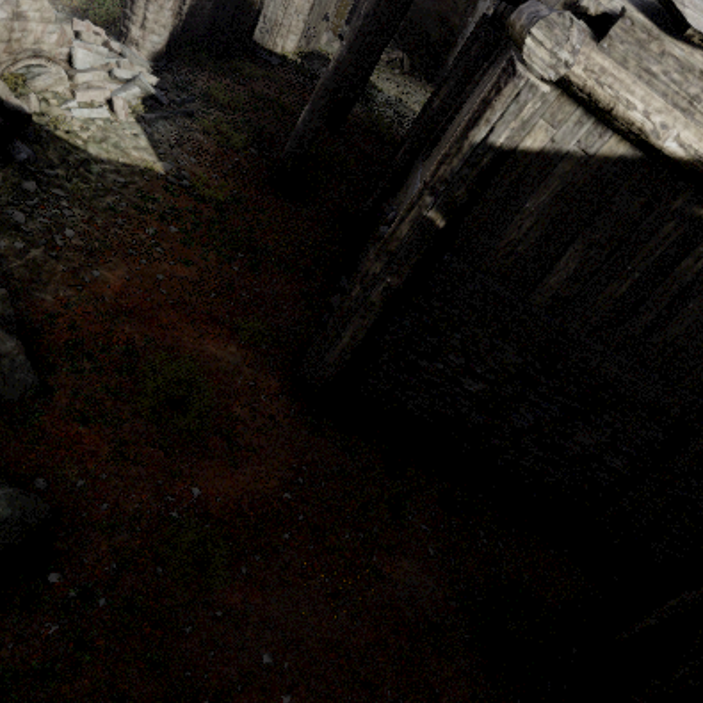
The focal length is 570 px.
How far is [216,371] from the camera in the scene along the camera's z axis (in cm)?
776

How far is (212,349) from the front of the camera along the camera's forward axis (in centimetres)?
800

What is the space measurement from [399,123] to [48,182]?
43.0ft

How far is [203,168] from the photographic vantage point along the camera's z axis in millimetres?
11238

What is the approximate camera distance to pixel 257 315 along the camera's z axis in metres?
8.96

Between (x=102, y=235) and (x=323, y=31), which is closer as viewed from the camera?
(x=102, y=235)

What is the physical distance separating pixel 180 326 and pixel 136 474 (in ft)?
8.26

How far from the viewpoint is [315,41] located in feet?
69.7

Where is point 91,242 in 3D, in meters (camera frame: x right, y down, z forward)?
(-3.70, -1.50, 8.24)

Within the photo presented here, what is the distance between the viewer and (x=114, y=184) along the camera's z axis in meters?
9.50

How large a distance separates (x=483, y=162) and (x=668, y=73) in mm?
1937

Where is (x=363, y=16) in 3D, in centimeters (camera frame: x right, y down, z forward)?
(19, -567, 1035)

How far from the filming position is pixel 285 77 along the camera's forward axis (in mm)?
17466

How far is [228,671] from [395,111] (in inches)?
748

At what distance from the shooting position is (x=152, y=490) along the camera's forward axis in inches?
241

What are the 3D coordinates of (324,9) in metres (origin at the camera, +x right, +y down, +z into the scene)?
(-0.95, -11.56, 20.68)

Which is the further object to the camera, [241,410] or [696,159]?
[241,410]

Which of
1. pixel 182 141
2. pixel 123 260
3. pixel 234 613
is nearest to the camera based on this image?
pixel 234 613

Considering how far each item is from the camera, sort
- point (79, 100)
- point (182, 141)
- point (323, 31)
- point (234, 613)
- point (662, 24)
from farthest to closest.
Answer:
point (323, 31) > point (182, 141) > point (79, 100) > point (662, 24) > point (234, 613)

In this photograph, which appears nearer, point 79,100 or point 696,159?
point 696,159

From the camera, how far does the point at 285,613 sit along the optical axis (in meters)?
5.75

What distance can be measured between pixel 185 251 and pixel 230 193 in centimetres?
236

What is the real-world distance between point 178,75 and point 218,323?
7909 millimetres
